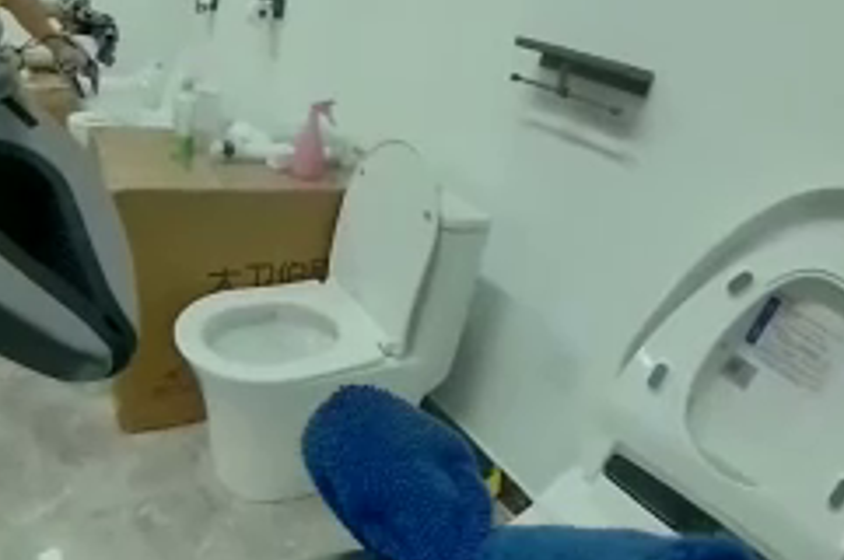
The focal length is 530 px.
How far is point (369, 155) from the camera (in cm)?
122.5
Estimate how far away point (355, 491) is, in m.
0.10
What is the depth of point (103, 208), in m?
0.18
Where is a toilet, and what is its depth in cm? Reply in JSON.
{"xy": [418, 222], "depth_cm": 109.3}
